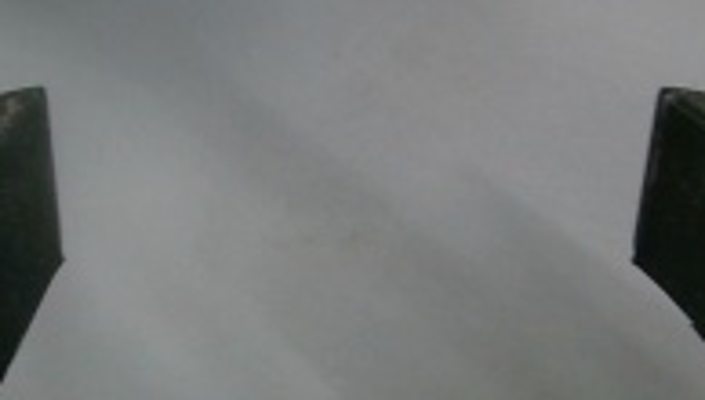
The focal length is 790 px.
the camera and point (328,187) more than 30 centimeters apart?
Nope

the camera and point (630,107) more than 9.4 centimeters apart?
Yep

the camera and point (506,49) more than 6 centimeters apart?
Yep

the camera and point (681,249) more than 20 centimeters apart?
Nope

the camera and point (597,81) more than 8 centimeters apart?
Yep

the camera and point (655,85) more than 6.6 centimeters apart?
Yep

